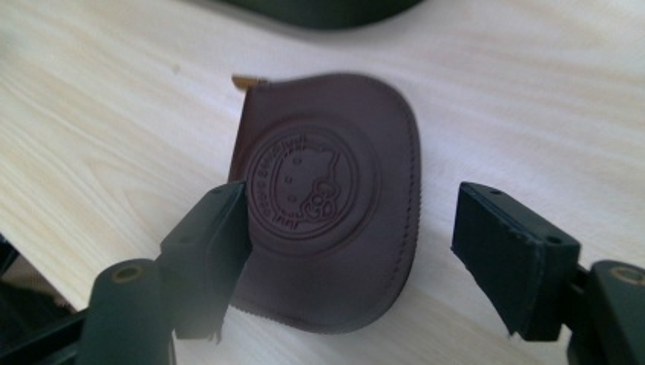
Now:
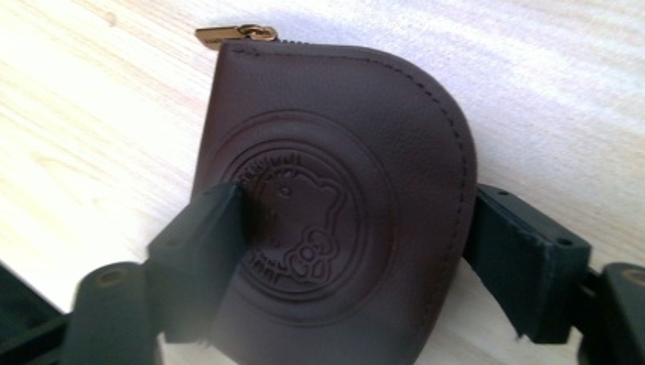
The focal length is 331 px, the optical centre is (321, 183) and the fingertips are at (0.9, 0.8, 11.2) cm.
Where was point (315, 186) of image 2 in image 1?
[318, 152]
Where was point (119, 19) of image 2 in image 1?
[181, 68]
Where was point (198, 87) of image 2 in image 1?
[232, 111]
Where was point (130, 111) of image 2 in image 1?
[177, 127]
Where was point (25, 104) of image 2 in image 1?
[92, 123]
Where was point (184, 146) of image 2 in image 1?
[217, 152]
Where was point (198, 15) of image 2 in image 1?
[238, 67]
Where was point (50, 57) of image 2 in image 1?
[124, 91]
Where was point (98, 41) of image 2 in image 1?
[163, 82]
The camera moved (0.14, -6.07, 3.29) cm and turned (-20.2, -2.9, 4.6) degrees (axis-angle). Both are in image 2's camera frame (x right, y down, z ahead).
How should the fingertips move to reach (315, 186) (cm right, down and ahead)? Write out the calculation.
In image 1: (318, 152)
Lens distortion: small
Corrected for the turn = (318, 152) rotated by (20.2, 2.9, -4.6) degrees = (328, 24)
Shift in y = 24 − 186 = -162 px
Pixels from centre = 24 − 183 = -159 px
Depth = (focal length × move down − pixels from centre × move ahead) / shift = (331 × (-6.07) − (-159) × 3.29) / (-162) = (-2009.17 − (-523.11)) / (-162) = -1486.06 / (-162) = 9.2 cm
Right of the camera = (x − centre x) × depth / focal length = (315 − 321) × 9.2 / 331 = -0.2 cm
Down from the camera = (y − centre y) × depth / focal length = (186 − 183) × 9.2 / 331 = 0.1 cm
From the fingertips = (right, down, depth) − fingertips = (-0.2, 0.1, 9.2) − (0.9, 0.8, 11.2) = (-1.1, -0.7, -2.0) cm
If I closed now, would that point be between the fingertips? maybe
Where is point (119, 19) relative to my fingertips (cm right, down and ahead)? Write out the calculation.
In image 1: (181, 68)
Lens distortion: small
Corrected for the turn = (181, 68) rotated by (20.2, 2.9, -4.6) degrees = (158, -69)
Shift in y = -69 − 19 = -88 px
Pixels from centre = -69 − 183 = -252 px
Depth = (focal length × move down − pixels from centre × move ahead) / shift = (331 × (-6.07) − (-252) × 3.29) / (-88) = (-2009.17 − (-829.08)) / (-88) = -1180.09 / (-88) = 13.4 cm
Right of the camera = (x − centre x) × depth / focal length = (119 − 321) × 13.4 / 331 = -8.2 cm
Down from the camera = (y − centre y) × depth / focal length = (19 − 183) × 13.4 / 331 = -6.6 cm
From the fingertips = (right, down, depth) − fingertips = (-8.2, -6.6, 13.4) − (0.9, 0.8, 11.2) = (-9.1, -7.4, 2.2) cm
If I closed now, would that point be between the fingertips? no
